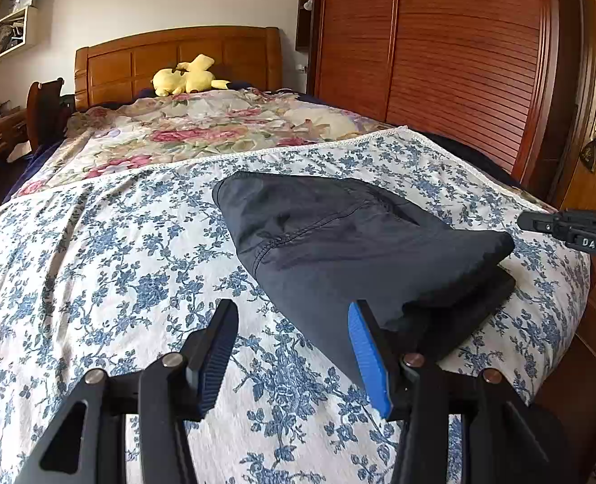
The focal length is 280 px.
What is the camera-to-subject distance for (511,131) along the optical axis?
24.51 inches

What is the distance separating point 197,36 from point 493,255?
197.5 cm

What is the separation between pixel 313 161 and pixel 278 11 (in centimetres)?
173.3

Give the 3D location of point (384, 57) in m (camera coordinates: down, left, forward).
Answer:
(-0.829, -0.394, 1.003)

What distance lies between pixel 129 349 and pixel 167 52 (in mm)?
1841

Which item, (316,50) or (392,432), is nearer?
(392,432)

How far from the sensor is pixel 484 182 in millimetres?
579

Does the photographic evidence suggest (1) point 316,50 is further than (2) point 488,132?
Yes

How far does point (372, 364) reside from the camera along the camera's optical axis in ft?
0.26

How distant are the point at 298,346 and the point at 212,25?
2041mm

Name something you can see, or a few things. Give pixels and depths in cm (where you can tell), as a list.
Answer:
- floral bedspread [86, 260]: 33.4 cm
- folded dark garment [355, 246]

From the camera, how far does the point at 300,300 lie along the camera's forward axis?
23.6 centimetres

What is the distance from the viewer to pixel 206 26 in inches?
54.38

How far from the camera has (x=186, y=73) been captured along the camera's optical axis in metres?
1.35

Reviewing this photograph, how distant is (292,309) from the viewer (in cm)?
23.8

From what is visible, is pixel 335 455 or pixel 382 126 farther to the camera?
pixel 382 126

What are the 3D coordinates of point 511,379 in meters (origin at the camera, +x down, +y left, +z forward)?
(0.148, -0.227, 0.200)

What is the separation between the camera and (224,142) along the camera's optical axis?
2.631 feet
